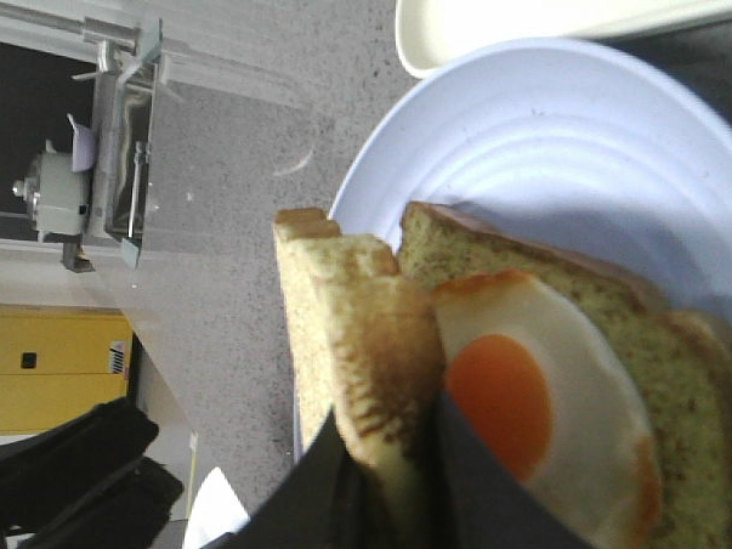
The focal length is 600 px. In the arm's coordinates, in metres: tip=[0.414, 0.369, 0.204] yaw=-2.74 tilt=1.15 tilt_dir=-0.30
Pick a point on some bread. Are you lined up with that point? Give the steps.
Bread: at (697, 377)
Where the gripper would land, going straight down: (550, 439)
Gap right in the image ≈ 0.029 m
Gap up in the image ≈ 0.012 m
Image right, in the arm's axes = (cos(yaw), sin(yaw)) = (cos(-2.74), sin(-2.74)) = (-0.920, -0.391)
Image up, in the arm's axes = (-sin(yaw), cos(yaw)) = (0.391, -0.920)
Move = gap right · image right + gap up · image up = 0.029 · (-0.920, -0.391) + 0.012 · (0.391, -0.920) = (-0.022, -0.022) m
Target = tip + move = (0.414, 0.369) + (-0.022, -0.022) = (0.392, 0.347) m
Distance to move = √((-0.022)² + (-0.022)²) = 0.031 m
Lined up (within 0.02 m)? 0.031 ≥ 0.02, so no
